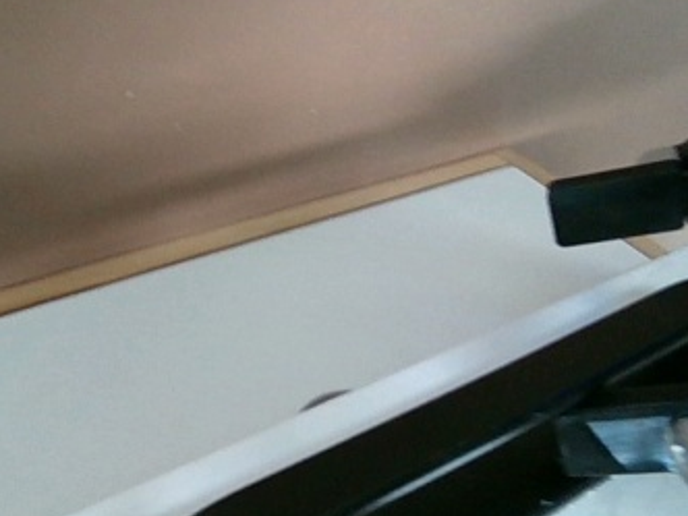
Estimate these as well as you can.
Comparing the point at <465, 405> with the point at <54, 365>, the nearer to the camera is the point at <465, 405>.
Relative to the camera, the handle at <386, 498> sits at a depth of 6 inches.
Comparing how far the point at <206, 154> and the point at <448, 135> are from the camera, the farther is the point at <448, 135>.
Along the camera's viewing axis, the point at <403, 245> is 13 inches out.
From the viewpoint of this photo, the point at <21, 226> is 10 inches away.
